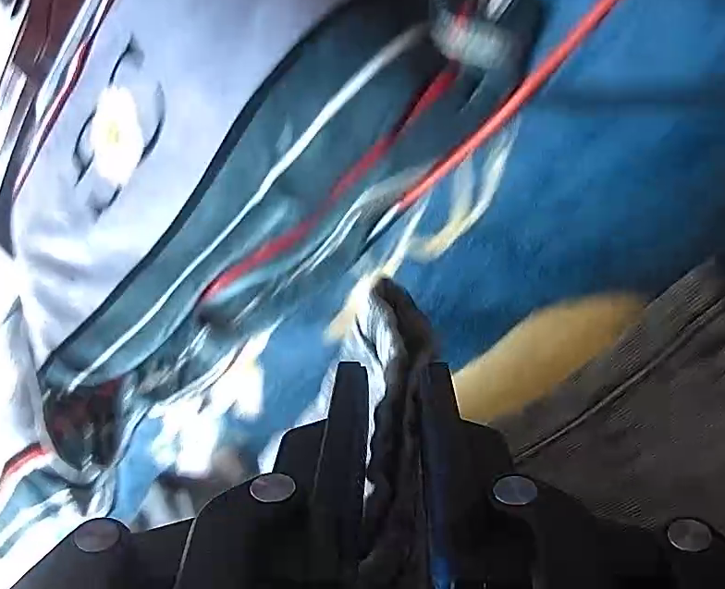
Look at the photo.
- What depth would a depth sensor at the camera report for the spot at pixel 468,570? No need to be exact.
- 7 cm
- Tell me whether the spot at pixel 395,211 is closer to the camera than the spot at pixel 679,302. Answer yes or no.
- No
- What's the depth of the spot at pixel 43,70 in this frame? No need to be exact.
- 61 cm
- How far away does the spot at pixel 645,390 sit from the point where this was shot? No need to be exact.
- 18 cm
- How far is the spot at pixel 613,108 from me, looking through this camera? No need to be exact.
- 21 cm
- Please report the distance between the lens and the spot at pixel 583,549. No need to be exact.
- 7 cm
